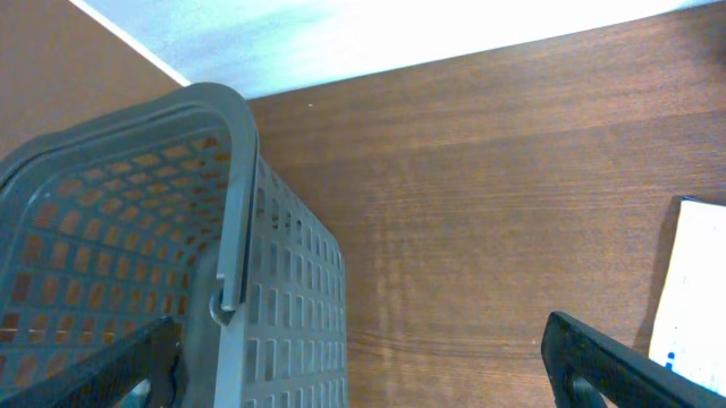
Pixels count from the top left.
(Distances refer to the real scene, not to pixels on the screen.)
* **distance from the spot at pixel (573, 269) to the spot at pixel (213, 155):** 39.0 centimeters
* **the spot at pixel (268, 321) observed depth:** 25.4 centimeters
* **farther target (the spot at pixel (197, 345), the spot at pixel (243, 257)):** the spot at pixel (197, 345)
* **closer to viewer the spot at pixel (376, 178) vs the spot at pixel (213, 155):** the spot at pixel (213, 155)
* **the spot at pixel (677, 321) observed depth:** 35.3 centimeters
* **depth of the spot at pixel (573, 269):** 40.3 centimeters
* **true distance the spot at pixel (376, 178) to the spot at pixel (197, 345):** 32.8 centimeters
